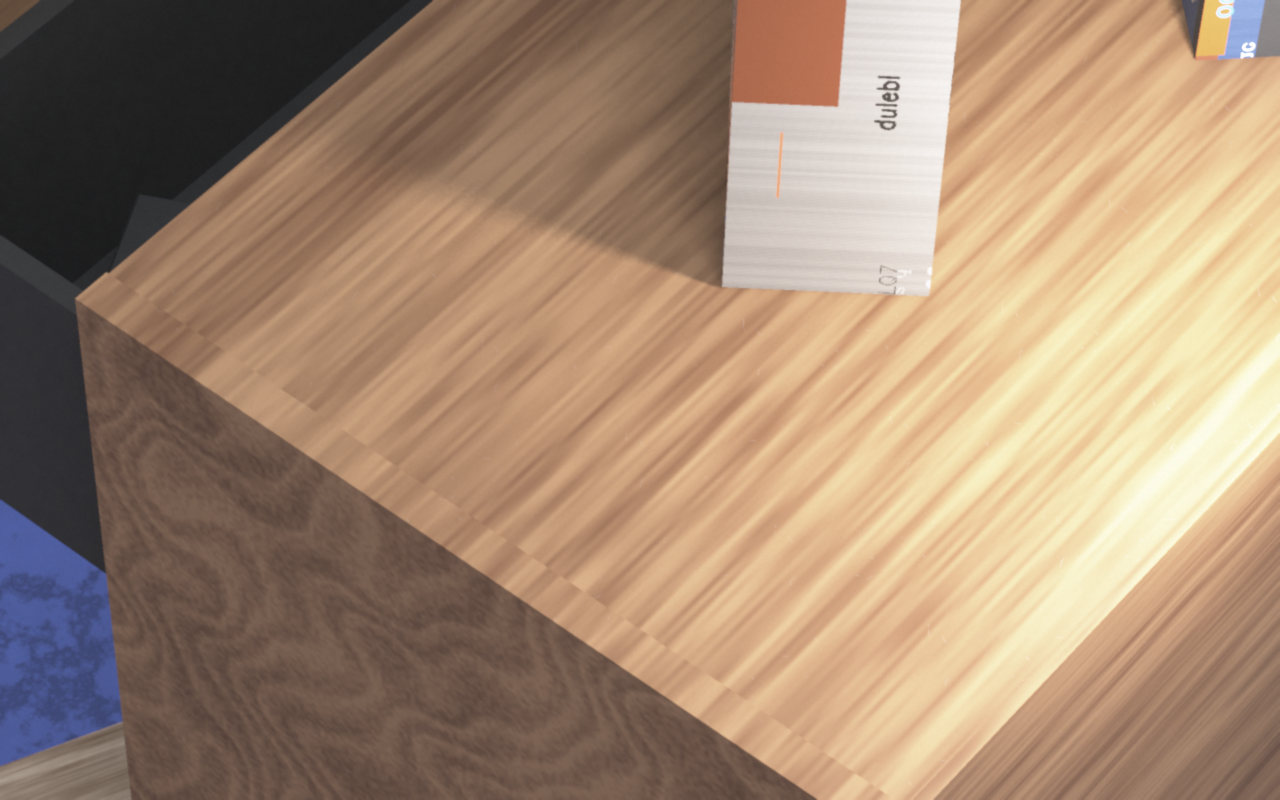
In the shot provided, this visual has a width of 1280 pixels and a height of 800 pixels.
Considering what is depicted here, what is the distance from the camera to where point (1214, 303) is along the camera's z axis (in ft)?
4.29

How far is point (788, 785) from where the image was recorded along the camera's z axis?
3.952 ft

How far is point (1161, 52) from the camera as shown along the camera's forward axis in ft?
4.50

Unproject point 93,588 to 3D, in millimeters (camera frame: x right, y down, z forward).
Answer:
(-337, 116, 2861)

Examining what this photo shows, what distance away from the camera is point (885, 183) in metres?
1.27

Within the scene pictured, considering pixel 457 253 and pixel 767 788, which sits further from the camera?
pixel 457 253

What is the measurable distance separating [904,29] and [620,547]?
0.520 ft

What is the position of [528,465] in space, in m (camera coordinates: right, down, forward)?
(-0.030, 0.018, 1.267)

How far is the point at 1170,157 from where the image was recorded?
4.409 feet

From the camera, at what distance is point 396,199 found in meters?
1.33

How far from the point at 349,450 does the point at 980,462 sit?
17.3 cm

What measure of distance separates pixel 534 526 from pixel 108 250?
0.32 m

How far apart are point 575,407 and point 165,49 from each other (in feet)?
0.91

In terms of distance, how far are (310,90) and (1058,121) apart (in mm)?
327

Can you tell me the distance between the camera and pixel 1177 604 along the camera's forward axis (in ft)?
4.22

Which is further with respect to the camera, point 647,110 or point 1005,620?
point 647,110

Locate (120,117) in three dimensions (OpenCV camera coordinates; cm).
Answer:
(-16.7, -9.1, 149.3)

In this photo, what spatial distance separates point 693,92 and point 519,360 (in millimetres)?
114

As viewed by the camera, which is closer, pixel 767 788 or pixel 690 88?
pixel 767 788

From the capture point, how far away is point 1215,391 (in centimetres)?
128.9

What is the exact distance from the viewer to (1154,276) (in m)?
1.31
